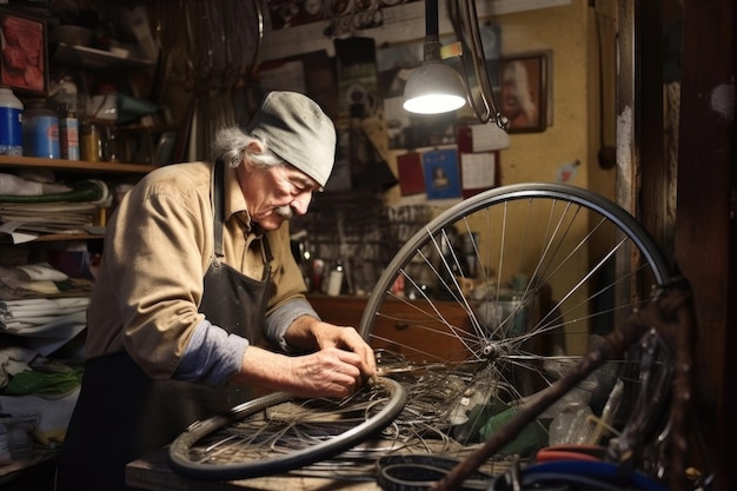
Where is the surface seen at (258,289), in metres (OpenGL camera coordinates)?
(-0.32, -0.13, -2.01)

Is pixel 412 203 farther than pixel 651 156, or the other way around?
pixel 412 203

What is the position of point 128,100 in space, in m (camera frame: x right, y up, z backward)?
(-1.19, 0.72, -3.46)

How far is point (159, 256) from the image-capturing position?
1608 mm

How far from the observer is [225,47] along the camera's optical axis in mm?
3613

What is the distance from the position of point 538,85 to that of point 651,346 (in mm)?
2170

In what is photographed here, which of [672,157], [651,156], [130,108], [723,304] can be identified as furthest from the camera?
[130,108]

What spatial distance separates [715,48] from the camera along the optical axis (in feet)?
4.50

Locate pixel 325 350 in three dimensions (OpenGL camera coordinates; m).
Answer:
(-0.10, -0.25, -1.63)

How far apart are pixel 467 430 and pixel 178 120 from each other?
291cm

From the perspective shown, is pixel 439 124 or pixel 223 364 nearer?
pixel 223 364

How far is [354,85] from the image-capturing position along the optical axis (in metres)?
3.47

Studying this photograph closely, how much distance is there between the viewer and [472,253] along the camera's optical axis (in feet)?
10.2

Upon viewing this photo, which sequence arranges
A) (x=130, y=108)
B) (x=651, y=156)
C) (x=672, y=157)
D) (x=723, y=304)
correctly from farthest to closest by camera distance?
(x=130, y=108)
(x=672, y=157)
(x=651, y=156)
(x=723, y=304)

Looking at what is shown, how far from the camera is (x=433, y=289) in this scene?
3152 millimetres

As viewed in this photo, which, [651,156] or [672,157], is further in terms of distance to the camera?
[672,157]

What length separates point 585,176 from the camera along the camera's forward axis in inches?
117

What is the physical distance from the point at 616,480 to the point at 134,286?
1.08m

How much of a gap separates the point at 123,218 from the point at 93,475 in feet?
2.25

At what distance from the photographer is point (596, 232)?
118 inches

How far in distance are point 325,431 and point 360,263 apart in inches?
76.5

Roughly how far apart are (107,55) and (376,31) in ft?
4.28

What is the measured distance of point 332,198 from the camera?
3.52 m
